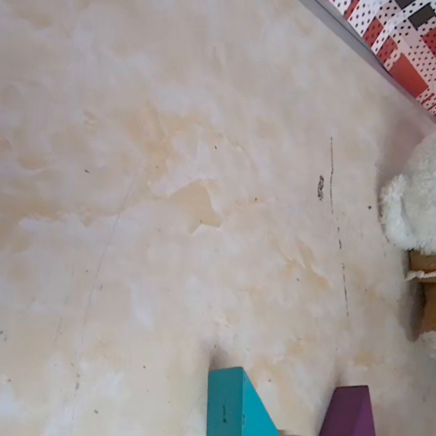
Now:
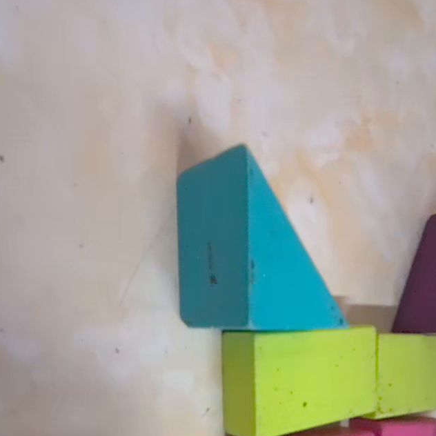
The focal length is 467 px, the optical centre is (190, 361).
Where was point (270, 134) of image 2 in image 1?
[250, 349]
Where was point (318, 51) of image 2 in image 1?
[274, 309]
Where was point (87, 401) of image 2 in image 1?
out of view
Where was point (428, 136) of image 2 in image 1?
[333, 344]
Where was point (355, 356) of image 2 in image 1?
out of view
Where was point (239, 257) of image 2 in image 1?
[237, 413]
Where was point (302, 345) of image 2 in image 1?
out of view
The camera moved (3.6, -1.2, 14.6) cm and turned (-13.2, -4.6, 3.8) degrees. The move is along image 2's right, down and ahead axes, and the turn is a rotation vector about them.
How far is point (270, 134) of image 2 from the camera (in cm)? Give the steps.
Match in image 1: (250, 349)
Lens distortion: small, but non-square pixels can throw off triangulation
Depth by eye ≈ 15.1 cm
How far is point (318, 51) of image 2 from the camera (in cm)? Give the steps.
Match in image 1: (274, 309)
Lens distortion: small, but non-square pixels can throw off triangulation
Depth by eye ≈ 16.3 cm
